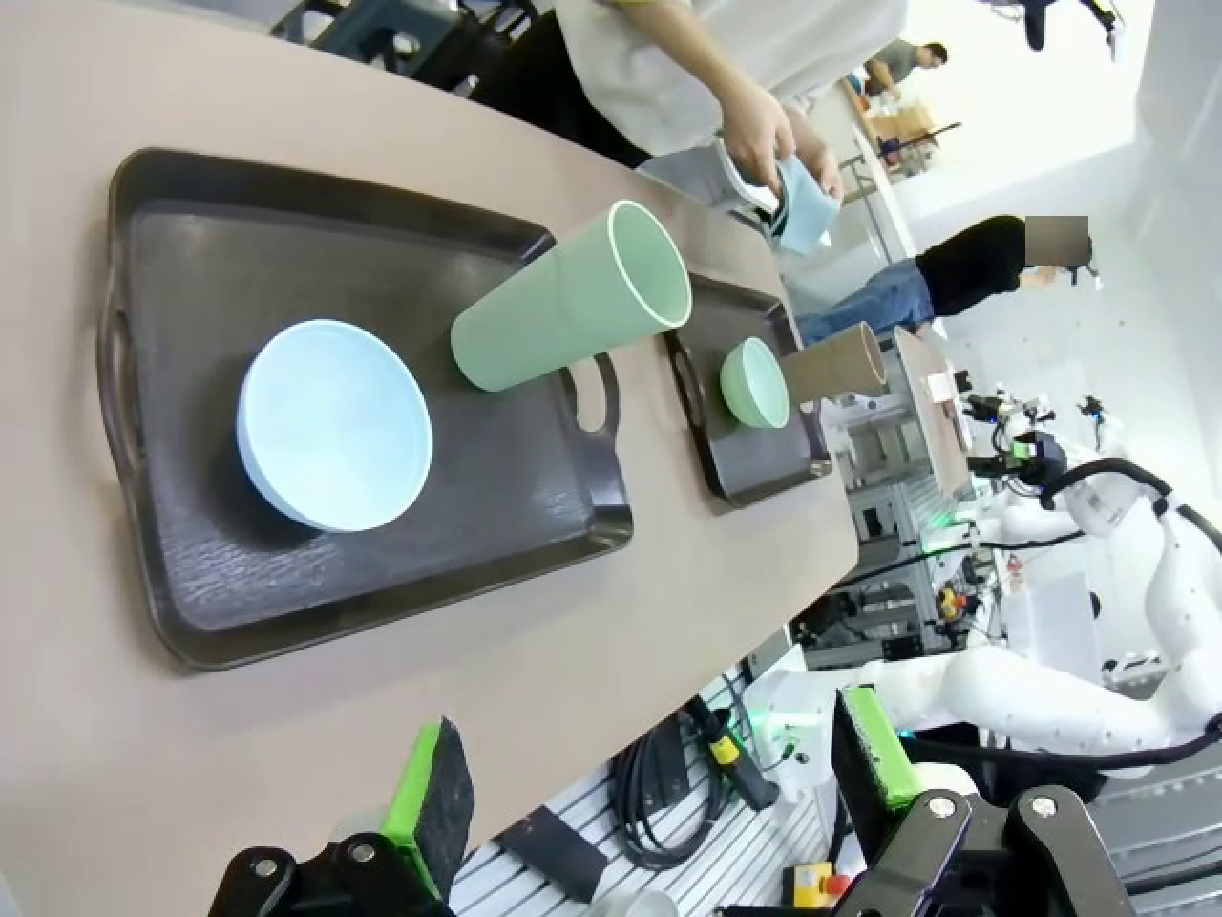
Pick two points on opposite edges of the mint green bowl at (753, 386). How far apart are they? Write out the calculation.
Physical span ~ 10.7 cm
Opposite edges: (740, 345), (767, 427)
Span in pixels = sqrt((767 - 740)**2 + (427 - 345)**2) = 86 px
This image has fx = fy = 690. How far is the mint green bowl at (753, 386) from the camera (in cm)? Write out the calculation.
Distance = focal length * physical span / span in pixels = 690 * 10.7 / 86 = 85.8 cm
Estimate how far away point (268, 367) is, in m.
0.342
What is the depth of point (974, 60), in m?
3.040
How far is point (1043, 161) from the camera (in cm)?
306.3
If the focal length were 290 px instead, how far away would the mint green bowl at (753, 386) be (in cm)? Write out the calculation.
Distance = focal length * physical span / span in pixels = 290 * 10.7 / 86 = 36.1 cm
